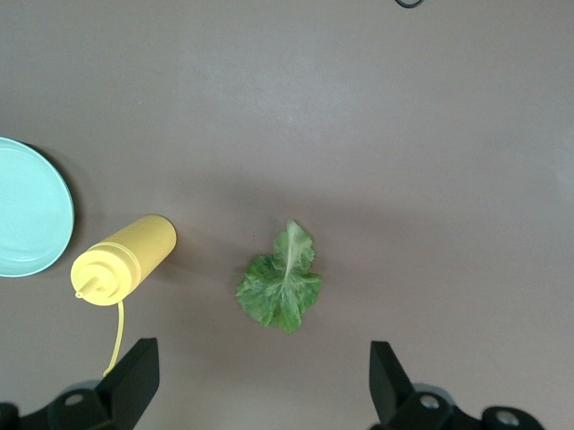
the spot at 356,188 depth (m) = 0.505
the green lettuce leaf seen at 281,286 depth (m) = 0.519
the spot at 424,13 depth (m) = 0.454
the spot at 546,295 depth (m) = 0.531
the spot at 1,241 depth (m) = 0.531
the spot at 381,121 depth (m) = 0.484
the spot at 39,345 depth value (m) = 0.571
